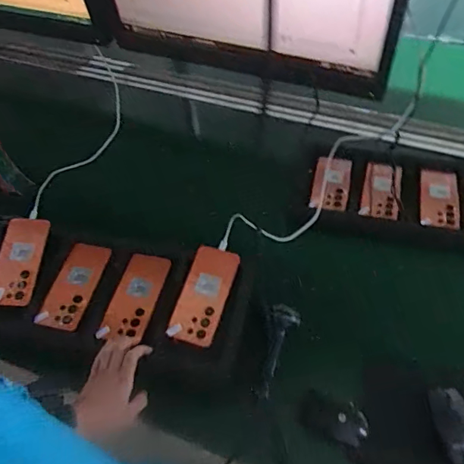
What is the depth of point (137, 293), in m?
0.788
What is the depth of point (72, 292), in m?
0.822
